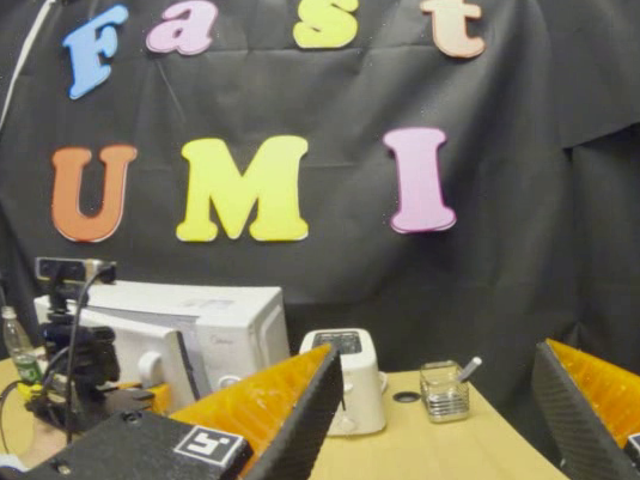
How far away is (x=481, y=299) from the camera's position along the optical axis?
928 millimetres

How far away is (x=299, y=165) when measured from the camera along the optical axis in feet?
3.32

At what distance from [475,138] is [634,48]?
50.8 cm

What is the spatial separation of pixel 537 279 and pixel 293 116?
0.84m

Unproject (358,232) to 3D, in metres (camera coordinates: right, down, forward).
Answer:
(0.097, -0.020, 0.978)

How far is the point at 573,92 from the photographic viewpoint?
0.81 metres

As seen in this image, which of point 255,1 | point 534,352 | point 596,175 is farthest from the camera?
point 255,1

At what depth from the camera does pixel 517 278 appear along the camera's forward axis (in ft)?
3.00

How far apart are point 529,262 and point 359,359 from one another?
602mm

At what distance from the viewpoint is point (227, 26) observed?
1054 millimetres

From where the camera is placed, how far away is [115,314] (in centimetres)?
56.4

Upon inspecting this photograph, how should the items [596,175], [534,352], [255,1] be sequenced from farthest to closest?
[255,1] → [534,352] → [596,175]

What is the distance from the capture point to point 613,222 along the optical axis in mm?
724

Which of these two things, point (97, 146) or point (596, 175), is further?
point (97, 146)

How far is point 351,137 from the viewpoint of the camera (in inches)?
39.43

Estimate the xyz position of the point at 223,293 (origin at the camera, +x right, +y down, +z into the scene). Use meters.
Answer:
(-0.198, 0.123, 0.755)

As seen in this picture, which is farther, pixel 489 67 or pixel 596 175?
pixel 489 67

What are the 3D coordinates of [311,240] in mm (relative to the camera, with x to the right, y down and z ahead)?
(-22, 1, 993)

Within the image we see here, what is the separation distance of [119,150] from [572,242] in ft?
4.36

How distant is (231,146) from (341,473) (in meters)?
0.91

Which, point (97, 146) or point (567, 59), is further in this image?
point (97, 146)

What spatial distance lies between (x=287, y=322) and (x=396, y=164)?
1.794 feet

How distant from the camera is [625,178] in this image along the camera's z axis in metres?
0.67
